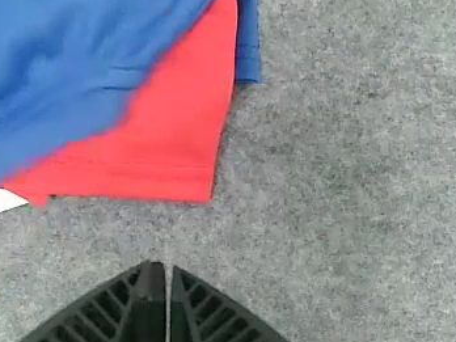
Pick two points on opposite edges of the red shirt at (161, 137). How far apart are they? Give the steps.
Real span ≈ 5.3 cm
Edges: (130, 102), (212, 194)
Span in the image = √((212 - 130)² + (194 - 102)²) = 123 px
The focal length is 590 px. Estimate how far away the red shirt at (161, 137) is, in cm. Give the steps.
Distance = focal length × real span / span in the image = 590 × 5.3 / 123 = 25.4 cm
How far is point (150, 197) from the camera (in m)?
0.254
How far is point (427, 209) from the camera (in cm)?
27.1
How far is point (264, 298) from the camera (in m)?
0.257
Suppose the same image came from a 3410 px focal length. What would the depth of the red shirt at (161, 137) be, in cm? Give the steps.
Distance = focal length × real span / span in the image = 3410 × 5.3 / 123 = 146.9 cm
